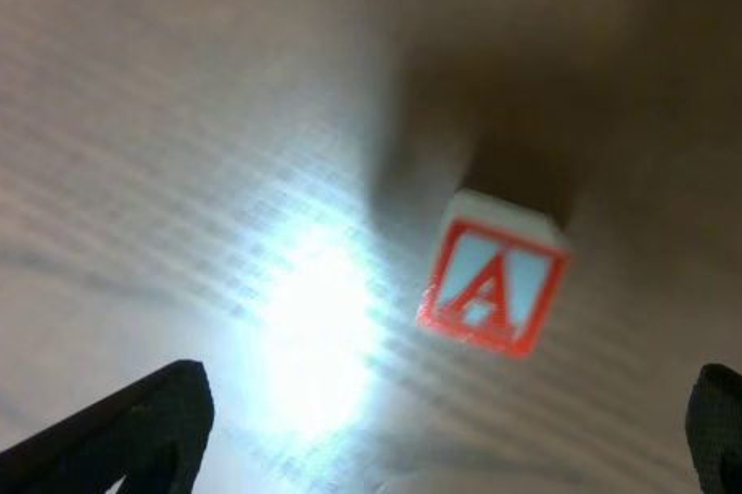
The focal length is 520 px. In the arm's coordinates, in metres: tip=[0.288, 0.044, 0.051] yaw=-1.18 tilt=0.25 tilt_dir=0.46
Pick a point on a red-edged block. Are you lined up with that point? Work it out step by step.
Red-edged block: at (496, 275)
Spot straight below the gripper: (443, 317)
Offset right in the picture: about 0.012 m
Offset up in the picture: about 0.011 m
Picture right, in the arm's axes = (cos(yaw), sin(yaw)) = (cos(-1.18), sin(-1.18)) = (0.381, -0.925)
Picture up, in the arm's axes = (-sin(yaw), cos(yaw)) = (0.925, 0.381)
Move = offset right * picture right + offset up * picture up = 0.012 * (0.381, -0.925) + 0.011 * (0.925, 0.381) = (0.015, -0.007) m
Goal = tip + move = (0.288, 0.044) + (0.015, -0.007) = (0.303, 0.037) m
Length of the move = sqrt(0.015^2 + (-0.007)^2) = 0.017 m
Lined up (within 0.02 m)? 0.017 < 0.02, so yes
